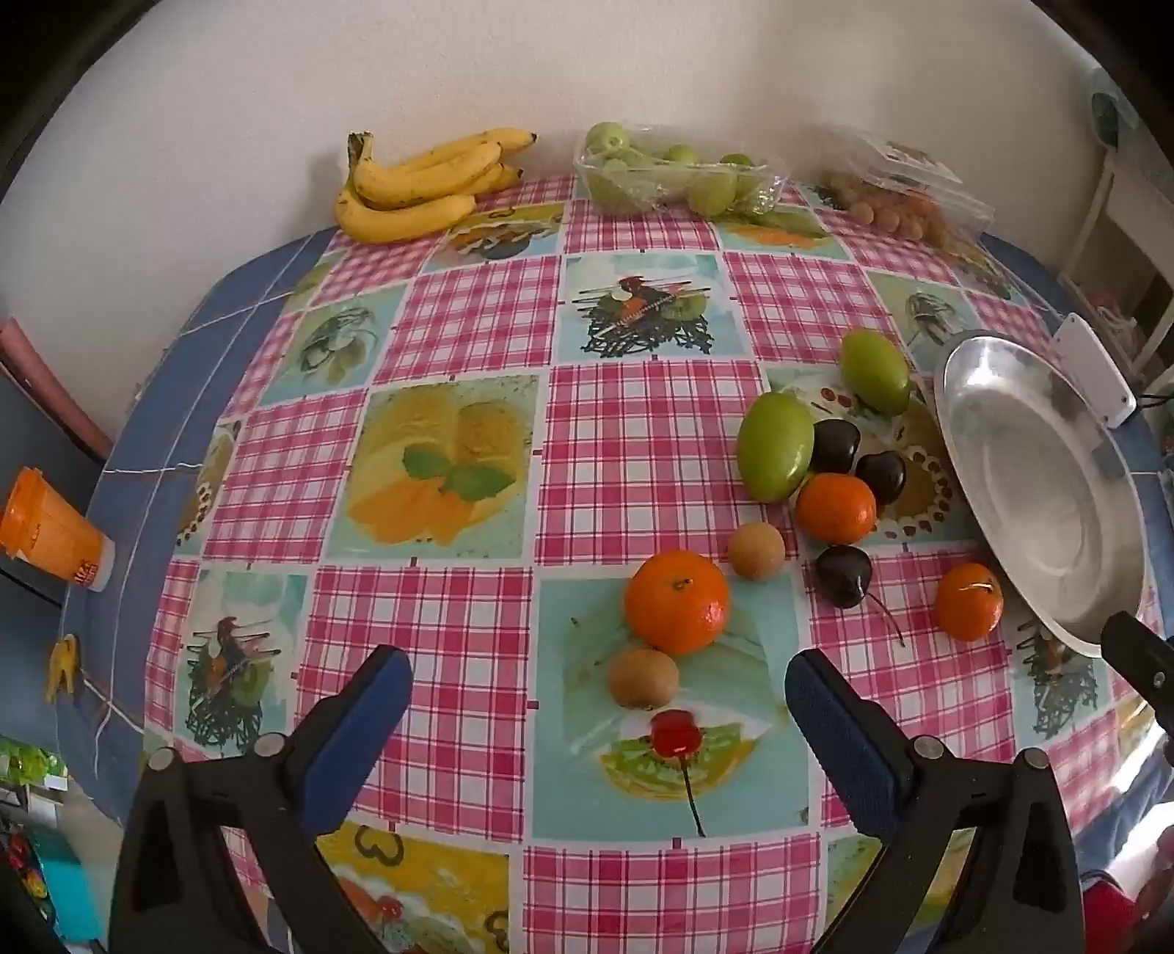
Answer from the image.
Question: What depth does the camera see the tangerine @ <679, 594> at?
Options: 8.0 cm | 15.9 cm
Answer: 15.9 cm

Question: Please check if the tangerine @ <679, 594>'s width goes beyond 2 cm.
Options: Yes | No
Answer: Yes

